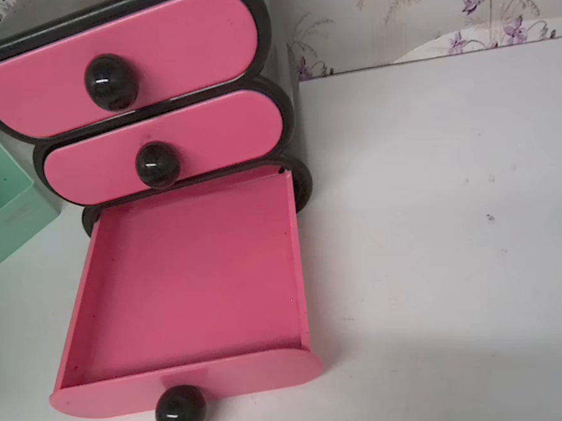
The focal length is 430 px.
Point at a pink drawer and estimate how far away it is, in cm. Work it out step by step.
Position in the image: (226, 130)
Endpoints: (46, 182), (282, 114)
Apparent span = sqrt((282 - 46)**2 + (182 - 114)**2) = 246 px
Real span ~ 18.3 cm
Distance = focal length * real span / apparent span = 430 * 18.3 / 246 = 32.0 cm
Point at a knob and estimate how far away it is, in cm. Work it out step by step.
Position in the image: (112, 85)
Endpoints: (87, 90), (134, 76)
Apparent span = sqrt((134 - 87)**2 + (90 - 76)**2) = 49 px
Real span ~ 2.8 cm
Distance = focal length * real span / apparent span = 430 * 2.8 / 49 = 24.6 cm
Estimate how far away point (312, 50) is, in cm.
50.4
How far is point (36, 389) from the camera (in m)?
0.337
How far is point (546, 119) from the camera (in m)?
0.352
